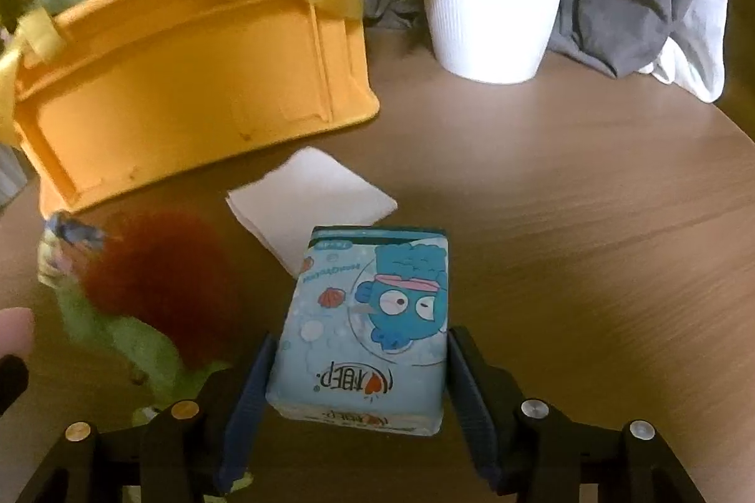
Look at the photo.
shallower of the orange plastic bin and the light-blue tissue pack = The light-blue tissue pack.
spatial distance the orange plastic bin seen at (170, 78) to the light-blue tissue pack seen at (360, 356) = 209 millimeters.
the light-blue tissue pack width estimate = 47 millimeters.
